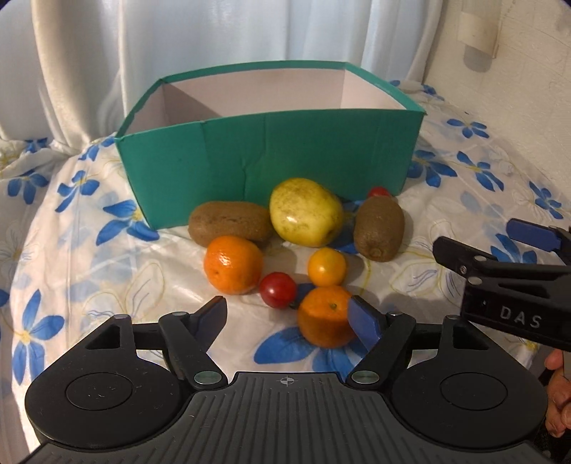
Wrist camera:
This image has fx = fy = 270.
- how wide would u say the red cherry tomato located at 278,289 is
In m, please. Reply in plain English.
- It's about 0.027 meters across.
- Do you know how wide the yellow pear located at 306,215 is in m? Reply in plain English.
- My estimate is 0.062 meters.
- I want to know how far the kiwi located at 379,220 is from the camera. In m, please. Reply in plain English.
- I'd estimate 0.215 meters.
